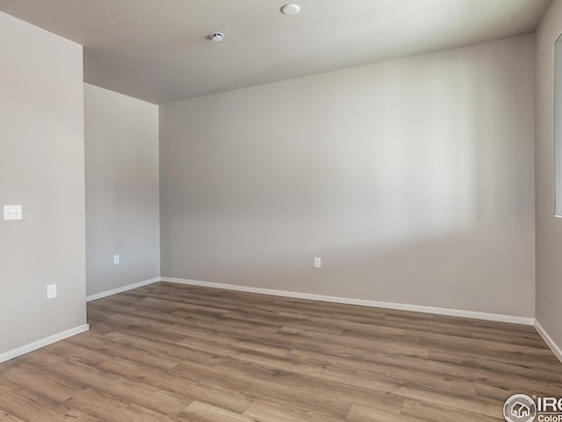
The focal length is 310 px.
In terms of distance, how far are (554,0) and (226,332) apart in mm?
3608

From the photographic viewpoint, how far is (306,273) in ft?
12.1

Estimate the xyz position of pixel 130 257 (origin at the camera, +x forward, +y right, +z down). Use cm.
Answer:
(434, -204, 63)

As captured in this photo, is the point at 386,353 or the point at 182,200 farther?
the point at 182,200

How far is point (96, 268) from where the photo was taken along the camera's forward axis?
3.91m

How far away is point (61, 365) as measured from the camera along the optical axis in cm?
228

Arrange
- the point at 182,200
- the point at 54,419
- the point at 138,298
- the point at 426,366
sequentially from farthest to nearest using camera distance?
the point at 182,200 > the point at 138,298 > the point at 426,366 > the point at 54,419

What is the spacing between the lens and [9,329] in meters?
2.44

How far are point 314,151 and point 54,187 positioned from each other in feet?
8.25

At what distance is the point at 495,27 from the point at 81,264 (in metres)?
4.17

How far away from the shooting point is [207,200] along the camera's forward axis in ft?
14.3

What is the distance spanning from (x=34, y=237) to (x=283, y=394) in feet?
7.56

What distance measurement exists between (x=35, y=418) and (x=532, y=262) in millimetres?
3752

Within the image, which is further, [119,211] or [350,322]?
[119,211]

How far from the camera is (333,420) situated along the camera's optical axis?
1.57 m

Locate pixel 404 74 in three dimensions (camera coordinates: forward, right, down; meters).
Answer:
(3.09, 1.28, -1.39)

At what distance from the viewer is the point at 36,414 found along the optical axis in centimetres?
175

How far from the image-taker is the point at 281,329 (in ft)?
9.19

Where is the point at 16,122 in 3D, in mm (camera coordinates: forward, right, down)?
(2481, -2008, -672)

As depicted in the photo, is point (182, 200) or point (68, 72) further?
point (182, 200)

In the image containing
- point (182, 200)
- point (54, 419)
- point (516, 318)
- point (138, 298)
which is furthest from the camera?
point (182, 200)

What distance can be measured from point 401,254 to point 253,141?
227 centimetres

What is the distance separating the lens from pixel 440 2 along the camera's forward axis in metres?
2.17
